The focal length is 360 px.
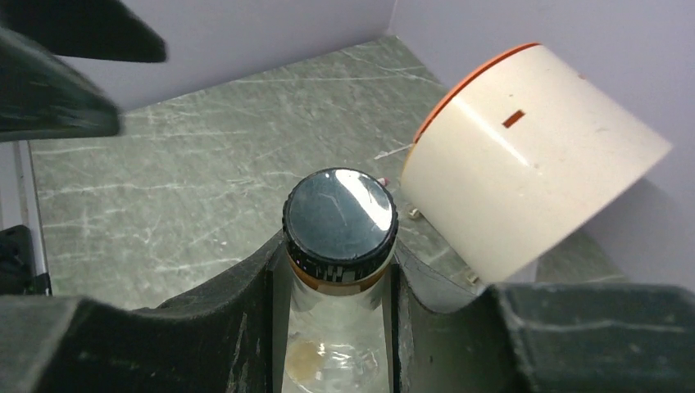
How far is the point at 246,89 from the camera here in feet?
2.169

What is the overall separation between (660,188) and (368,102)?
0.457 metres

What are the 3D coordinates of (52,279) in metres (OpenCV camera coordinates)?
(-0.388, 0.109, 0.451)

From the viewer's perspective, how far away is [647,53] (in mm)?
407

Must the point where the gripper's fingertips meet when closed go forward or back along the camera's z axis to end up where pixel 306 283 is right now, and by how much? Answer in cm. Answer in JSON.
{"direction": "back", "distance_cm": 4.6}

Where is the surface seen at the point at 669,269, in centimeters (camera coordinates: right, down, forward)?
(42.2, 10.0, 47.1)

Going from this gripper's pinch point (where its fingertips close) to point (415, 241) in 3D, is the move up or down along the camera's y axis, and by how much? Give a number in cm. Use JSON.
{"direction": "down", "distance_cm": 5.1}

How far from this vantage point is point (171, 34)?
1.887 ft

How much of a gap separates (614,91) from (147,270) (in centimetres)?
65.2

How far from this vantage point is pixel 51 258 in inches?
18.33

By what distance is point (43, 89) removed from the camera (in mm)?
115

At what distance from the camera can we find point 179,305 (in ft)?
0.237

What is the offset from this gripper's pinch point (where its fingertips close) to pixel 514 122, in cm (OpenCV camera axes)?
(15.6, -8.7, 18.3)

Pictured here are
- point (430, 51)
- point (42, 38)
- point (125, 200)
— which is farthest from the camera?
point (430, 51)

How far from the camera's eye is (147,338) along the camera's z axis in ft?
0.148

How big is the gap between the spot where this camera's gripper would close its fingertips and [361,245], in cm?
6.2

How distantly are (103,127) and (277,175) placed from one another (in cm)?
44.0

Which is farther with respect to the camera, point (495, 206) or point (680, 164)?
point (680, 164)

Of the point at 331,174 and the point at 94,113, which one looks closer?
the point at 331,174

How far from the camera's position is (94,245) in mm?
481

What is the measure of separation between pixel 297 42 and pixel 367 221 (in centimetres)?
70.8

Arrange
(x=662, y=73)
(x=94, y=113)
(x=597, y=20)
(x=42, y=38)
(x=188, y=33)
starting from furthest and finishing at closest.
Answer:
(x=188, y=33)
(x=597, y=20)
(x=662, y=73)
(x=42, y=38)
(x=94, y=113)

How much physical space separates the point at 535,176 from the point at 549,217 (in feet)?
0.125

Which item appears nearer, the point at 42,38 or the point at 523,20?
the point at 42,38

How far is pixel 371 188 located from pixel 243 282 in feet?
0.133

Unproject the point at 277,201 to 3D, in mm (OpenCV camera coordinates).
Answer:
(-117, 9, 541)

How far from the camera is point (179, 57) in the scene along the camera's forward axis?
61.0cm
